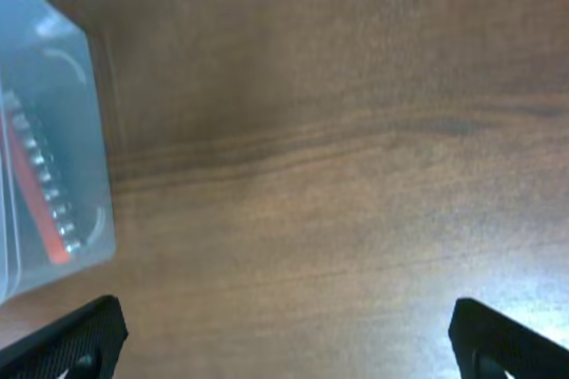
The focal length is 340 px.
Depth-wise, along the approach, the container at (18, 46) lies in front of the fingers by 19 cm.
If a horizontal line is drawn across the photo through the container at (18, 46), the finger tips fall below it.
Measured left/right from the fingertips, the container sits 19 cm to the left.
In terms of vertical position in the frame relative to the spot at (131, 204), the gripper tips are further down.
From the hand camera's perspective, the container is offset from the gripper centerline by 6 cm up.
